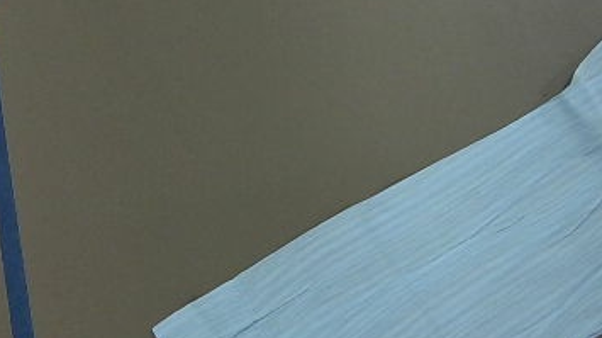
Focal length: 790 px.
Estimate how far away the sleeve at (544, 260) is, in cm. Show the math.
True size ≈ 13.2 cm
Endpoints: (466, 148), (597, 335)
Size in pixels = sqrt((597 - 466)^2 + (335 - 148)^2) = 228 px
Distance = focal length * true size / size in pixels = 790 * 13.2 / 228 = 45.7 cm
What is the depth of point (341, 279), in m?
0.440
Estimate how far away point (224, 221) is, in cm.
43.7
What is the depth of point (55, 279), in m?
0.413
